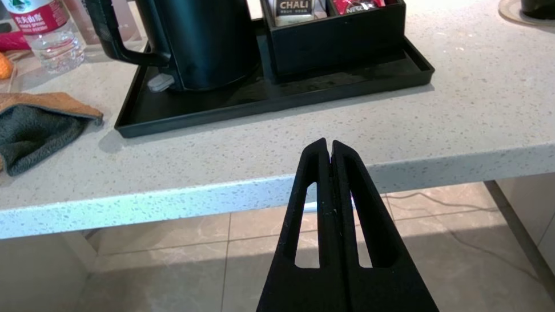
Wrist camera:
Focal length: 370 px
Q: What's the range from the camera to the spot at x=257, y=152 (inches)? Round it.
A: ~15 inches
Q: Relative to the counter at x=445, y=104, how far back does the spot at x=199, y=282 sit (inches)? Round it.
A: ~34 inches
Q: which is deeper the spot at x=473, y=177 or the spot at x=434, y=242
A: The spot at x=434, y=242
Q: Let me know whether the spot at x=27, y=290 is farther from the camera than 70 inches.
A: No
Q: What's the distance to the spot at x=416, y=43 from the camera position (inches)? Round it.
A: ~20 inches
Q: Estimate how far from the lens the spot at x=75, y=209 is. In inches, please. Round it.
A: ~15 inches
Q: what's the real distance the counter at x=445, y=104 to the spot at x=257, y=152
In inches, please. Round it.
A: ~8 inches
